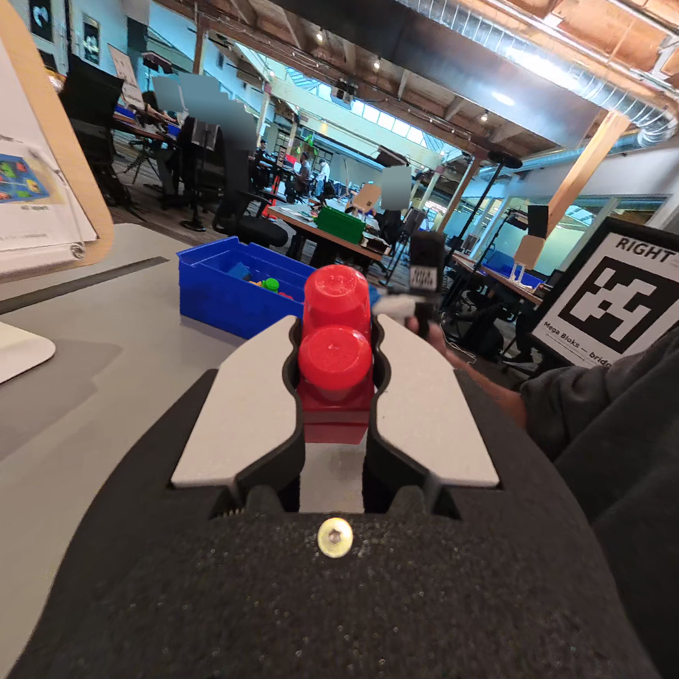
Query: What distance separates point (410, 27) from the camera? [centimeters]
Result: 307.0 centimeters.
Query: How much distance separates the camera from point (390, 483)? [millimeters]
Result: 72 millimeters.
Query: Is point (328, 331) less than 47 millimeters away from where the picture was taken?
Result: No.
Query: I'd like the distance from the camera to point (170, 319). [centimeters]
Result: 44.3 centimeters.
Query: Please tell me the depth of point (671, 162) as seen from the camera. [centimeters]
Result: 349.2 centimeters.
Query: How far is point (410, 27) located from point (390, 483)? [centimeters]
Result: 459.7 centimeters.
